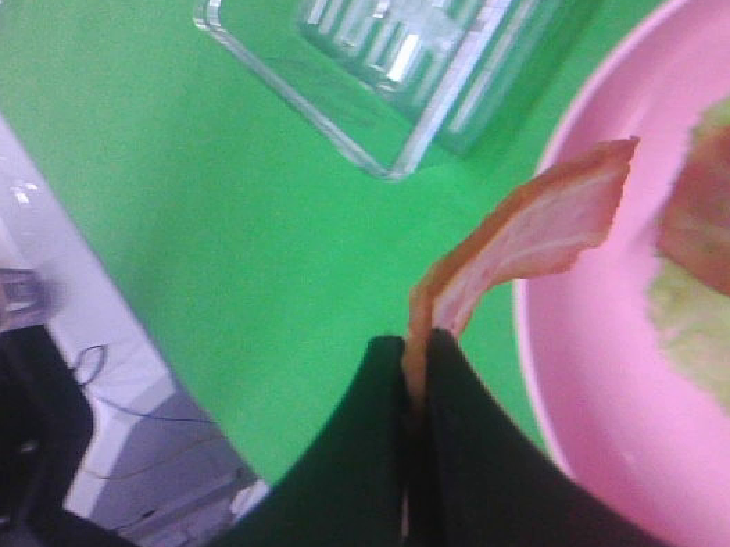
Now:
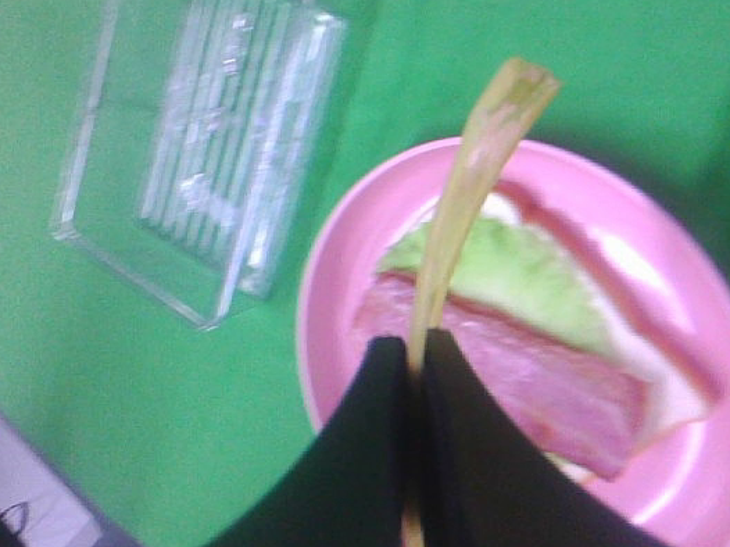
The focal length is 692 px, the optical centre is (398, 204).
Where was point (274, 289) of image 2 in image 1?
[479, 143]
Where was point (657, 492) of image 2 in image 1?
out of view
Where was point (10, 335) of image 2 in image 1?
[120, 152]
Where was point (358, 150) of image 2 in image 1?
out of view
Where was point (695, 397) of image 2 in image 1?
out of view
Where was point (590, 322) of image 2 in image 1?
out of view
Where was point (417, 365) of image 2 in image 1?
on the gripper
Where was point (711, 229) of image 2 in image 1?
out of view
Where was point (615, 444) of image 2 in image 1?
out of view
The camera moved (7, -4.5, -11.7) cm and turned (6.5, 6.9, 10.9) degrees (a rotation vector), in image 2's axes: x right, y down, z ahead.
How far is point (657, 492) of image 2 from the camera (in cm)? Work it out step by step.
Match in image 1: out of view, so can't triangulate
Estimated depth ≈ 29.5 cm
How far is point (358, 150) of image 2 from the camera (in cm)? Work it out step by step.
Match in image 1: out of view, so can't triangulate
Estimated depth ≈ 36.0 cm
